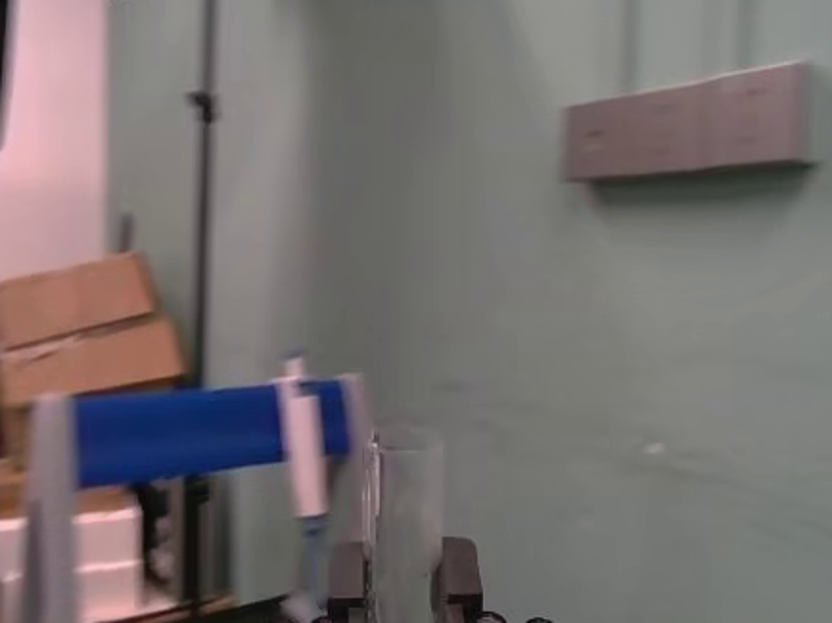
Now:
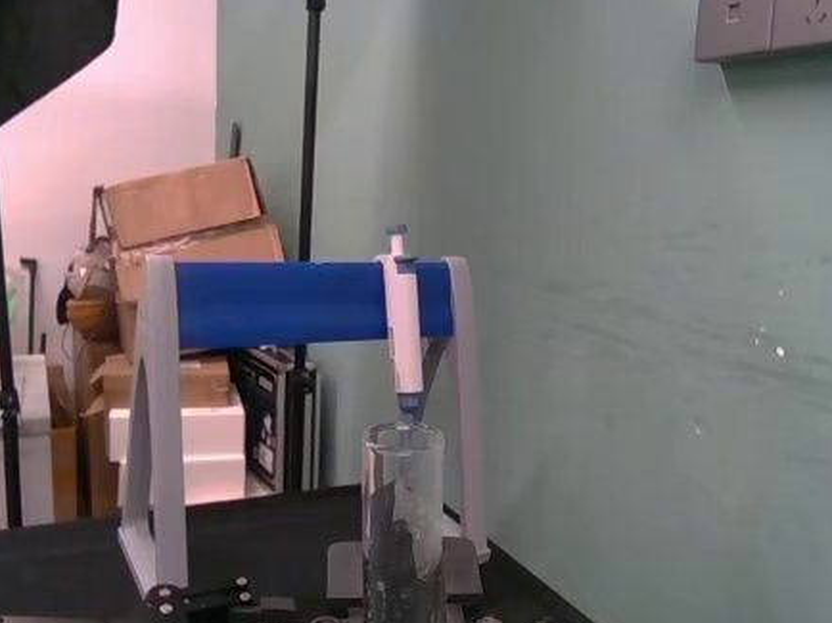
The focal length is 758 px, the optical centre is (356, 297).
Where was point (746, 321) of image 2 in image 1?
[624, 420]
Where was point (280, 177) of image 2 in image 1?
[173, 268]
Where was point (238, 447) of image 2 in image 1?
[130, 553]
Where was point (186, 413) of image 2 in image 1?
[78, 522]
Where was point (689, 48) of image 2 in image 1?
[556, 170]
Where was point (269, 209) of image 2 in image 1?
[162, 302]
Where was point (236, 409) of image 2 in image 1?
[128, 512]
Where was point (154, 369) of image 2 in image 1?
[50, 509]
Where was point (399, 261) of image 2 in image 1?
[298, 384]
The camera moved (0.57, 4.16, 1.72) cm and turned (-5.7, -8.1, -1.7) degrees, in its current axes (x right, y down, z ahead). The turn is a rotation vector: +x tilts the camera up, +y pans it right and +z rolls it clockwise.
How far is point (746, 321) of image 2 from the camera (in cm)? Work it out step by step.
Match in image 1: (624, 420)
Lens distortion: small
Without the rotation = (624, 420) rotated by (5.7, 8.1, 1.7) degrees = (745, 359)
Shift in y = 359 - 321 = 38 px
Pixels from centre = 359 - 297 = 62 px
Depth = (focal length * move down - pixels from centre * move ahead) / shift = (758 * 4.16 - 62 * 1.72) / 38 = (3153.28 - 106.64) / 38 = 3046.64 / 38 = 80.2 cm
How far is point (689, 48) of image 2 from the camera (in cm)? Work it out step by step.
Match in image 1: (556, 170)
Lens distortion: small
Without the rotation = (556, 170) rotated by (5.7, 8.1, 1.7) degrees = (687, 90)
Shift in y = 90 - 48 = 42 px
Pixels from centre = 90 - 297 = -207 px
Depth = (focal length * move down - pixels from centre * move ahead) / shift = (758 * 4.16 - (-207) * 1.72) / 42 = (3153.28 - (-356.04)) / 42 = 3509.32 / 42 = 83.6 cm
